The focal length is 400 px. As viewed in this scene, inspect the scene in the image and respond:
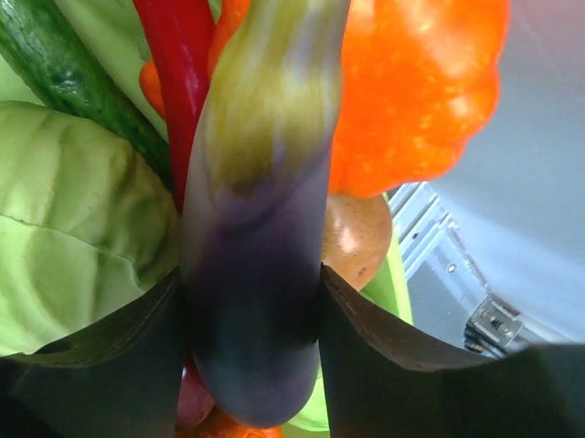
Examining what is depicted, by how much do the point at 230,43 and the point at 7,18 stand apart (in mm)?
95

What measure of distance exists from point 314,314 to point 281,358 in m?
0.017

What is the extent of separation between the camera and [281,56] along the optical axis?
0.285ft

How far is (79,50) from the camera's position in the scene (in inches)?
5.62

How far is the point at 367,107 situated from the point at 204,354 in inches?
3.47

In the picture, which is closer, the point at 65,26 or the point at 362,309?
the point at 362,309

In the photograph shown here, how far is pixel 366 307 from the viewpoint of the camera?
0.104 m

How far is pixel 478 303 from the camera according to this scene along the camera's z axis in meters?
0.480

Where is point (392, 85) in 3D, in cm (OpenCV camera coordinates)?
(2.6, -3.5, 10.7)

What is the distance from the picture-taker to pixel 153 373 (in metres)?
0.088

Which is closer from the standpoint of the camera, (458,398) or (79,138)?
(458,398)

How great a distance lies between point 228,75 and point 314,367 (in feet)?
0.318

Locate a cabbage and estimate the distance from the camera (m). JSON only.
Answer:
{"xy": [26, 229], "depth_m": 0.096}

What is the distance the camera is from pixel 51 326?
0.104m

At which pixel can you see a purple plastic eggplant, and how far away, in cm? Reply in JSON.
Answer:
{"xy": [258, 182], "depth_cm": 9.7}

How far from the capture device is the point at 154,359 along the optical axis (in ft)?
0.293

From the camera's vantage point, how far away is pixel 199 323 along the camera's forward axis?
0.118 m

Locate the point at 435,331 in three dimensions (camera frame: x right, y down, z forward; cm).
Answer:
(15.8, 12.6, 45.3)

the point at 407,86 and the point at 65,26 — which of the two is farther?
the point at 65,26
